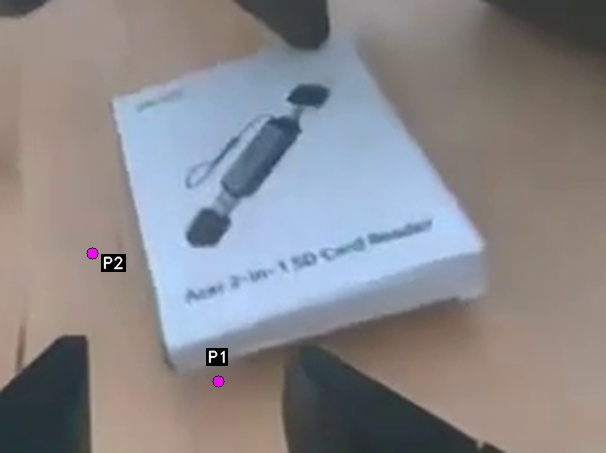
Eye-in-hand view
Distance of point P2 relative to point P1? About 0.067 m.
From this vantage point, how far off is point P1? About 0.225 m.
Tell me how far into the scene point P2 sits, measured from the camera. About 0.258 m.
